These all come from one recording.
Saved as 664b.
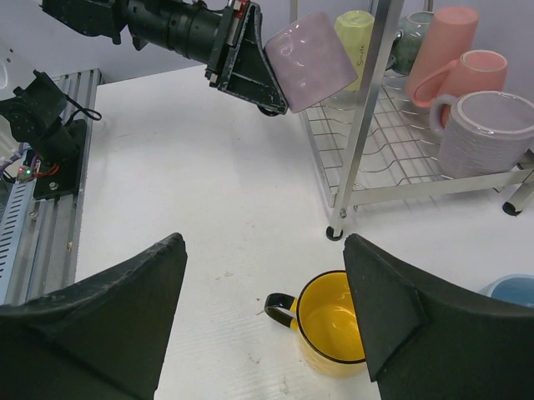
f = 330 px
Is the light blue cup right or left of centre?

right

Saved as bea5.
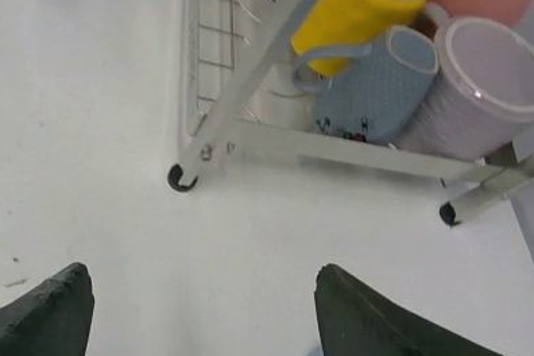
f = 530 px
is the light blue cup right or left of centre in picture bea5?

right

